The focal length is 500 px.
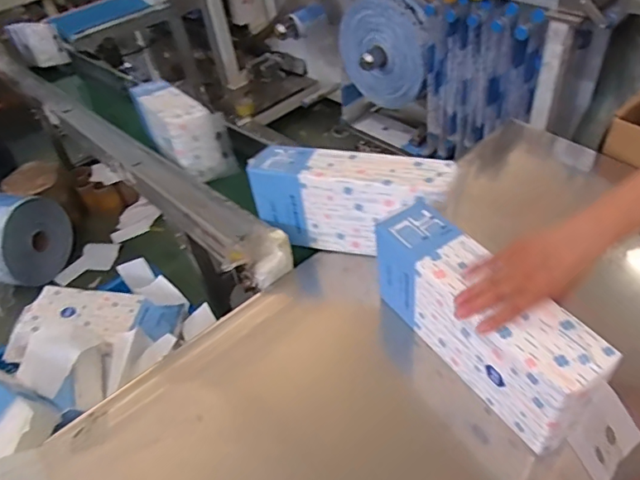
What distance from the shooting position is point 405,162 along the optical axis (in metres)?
0.78

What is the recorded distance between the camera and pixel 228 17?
234.7 centimetres

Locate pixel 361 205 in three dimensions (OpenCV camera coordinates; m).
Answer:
(0.067, -0.055, 0.787)

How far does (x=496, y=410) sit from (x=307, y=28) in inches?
70.32

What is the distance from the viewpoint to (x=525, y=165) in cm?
148.8

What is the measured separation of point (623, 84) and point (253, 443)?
1467 millimetres

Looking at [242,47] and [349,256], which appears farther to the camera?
[242,47]

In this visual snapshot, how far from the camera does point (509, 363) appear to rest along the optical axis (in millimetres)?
551

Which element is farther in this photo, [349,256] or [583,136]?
[583,136]

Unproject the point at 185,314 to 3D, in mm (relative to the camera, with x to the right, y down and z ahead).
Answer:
(-315, 174, 1190)

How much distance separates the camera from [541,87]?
4.454ft

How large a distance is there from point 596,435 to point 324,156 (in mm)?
547

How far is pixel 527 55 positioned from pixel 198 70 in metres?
1.61

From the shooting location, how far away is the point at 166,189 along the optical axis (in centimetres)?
111.7

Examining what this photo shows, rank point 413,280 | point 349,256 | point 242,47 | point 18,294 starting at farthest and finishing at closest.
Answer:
point 242,47 > point 18,294 > point 349,256 > point 413,280

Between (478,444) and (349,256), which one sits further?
(349,256)

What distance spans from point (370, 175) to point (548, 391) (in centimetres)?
40.2

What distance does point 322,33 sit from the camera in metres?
2.16

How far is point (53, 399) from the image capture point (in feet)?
3.22

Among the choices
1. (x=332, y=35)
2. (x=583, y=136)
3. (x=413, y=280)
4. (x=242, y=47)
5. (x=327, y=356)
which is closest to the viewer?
(x=413, y=280)

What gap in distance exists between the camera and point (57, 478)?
0.65 m

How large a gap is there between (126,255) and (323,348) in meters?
1.51

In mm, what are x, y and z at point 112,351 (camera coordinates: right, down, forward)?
(-444, 239, 1099)
